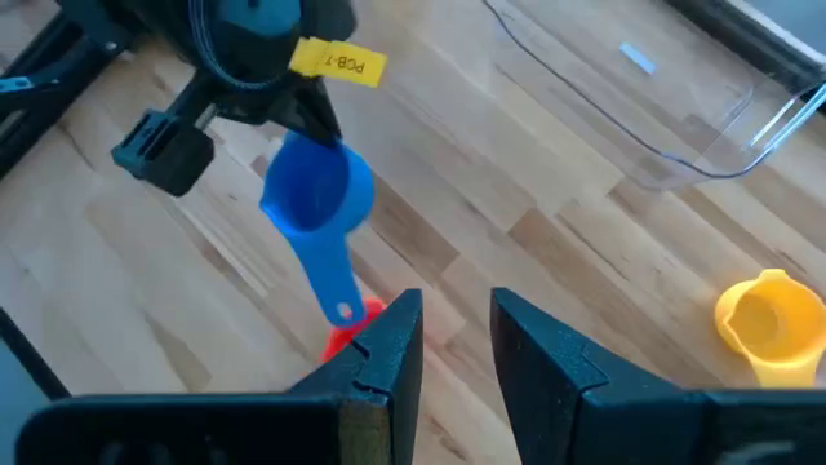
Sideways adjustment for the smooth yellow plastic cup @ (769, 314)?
Best guess: 29.7 centimeters to the right.
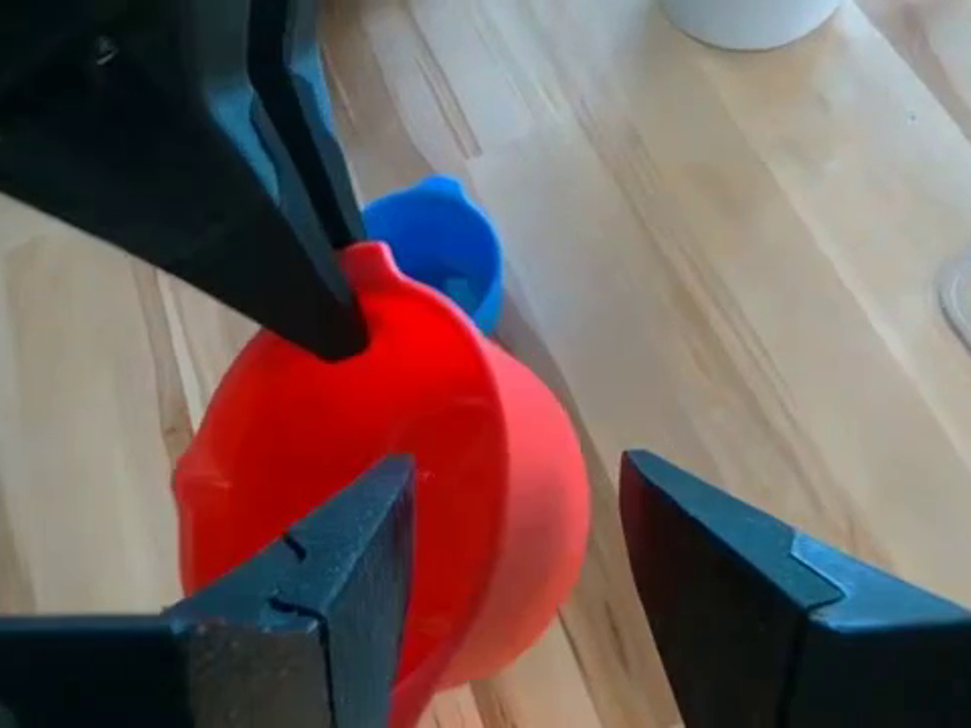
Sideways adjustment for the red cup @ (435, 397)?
Best guess: 1.6 centimeters to the left.
